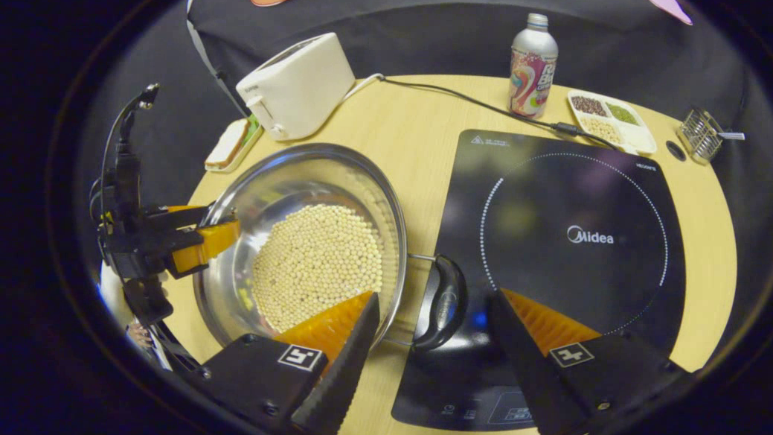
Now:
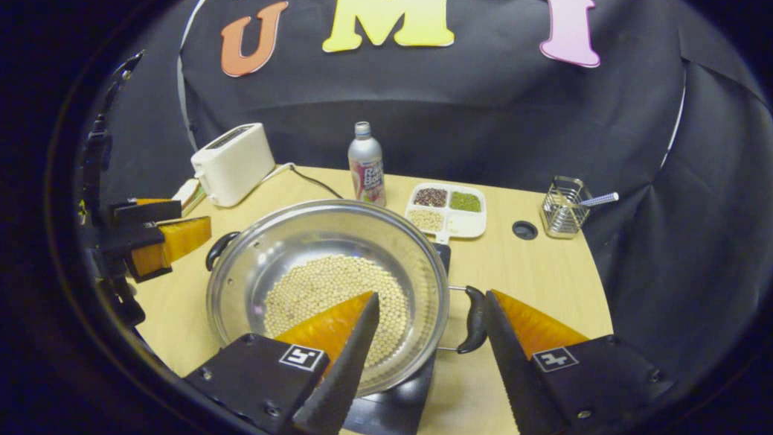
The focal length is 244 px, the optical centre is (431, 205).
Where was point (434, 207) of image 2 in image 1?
[600, 116]
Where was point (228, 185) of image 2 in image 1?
[300, 106]
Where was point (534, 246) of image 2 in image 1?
[687, 170]
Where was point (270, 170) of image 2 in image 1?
[350, 86]
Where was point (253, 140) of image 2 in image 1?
[324, 51]
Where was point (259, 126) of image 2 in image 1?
[330, 35]
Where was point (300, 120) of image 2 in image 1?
[383, 28]
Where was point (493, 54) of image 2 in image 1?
out of view
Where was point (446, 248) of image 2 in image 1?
[655, 164]
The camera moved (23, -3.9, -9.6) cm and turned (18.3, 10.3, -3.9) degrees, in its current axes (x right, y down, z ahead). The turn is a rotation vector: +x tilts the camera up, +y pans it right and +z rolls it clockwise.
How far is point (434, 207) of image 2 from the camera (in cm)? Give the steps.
In image 1: (600, 116)
Lens distortion: too large to triangulate
Depth by eye ≈ 49.9 cm
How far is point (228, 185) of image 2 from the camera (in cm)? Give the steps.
In image 1: (300, 106)
Lens distortion: too large to triangulate
Depth by eye ≈ 43.5 cm
